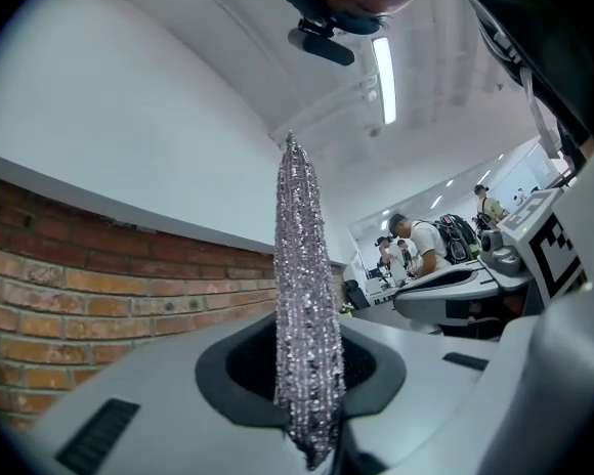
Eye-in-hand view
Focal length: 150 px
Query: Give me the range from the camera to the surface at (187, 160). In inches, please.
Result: approx. 16.6 inches
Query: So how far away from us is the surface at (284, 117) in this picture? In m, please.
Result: approx. 1.614 metres
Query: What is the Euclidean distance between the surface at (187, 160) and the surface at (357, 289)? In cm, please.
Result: approx. 260.8 centimetres
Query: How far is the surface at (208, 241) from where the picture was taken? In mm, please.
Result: approx. 528 millimetres
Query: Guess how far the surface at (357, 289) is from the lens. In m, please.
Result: approx. 2.364 metres
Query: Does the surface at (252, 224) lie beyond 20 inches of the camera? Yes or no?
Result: yes
